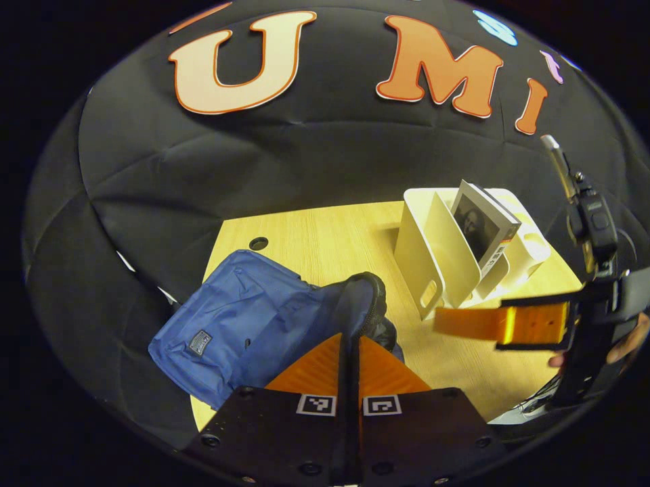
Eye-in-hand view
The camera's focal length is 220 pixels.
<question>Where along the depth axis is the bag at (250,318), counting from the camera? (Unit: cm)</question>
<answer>31.3</answer>
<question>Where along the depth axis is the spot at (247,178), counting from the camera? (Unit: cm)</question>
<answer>54.0</answer>
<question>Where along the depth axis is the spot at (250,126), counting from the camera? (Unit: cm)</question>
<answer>41.1</answer>
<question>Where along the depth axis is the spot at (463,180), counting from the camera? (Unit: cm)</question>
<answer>36.3</answer>
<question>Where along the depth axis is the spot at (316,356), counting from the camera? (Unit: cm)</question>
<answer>10.8</answer>
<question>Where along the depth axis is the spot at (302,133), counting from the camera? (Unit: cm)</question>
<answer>44.9</answer>
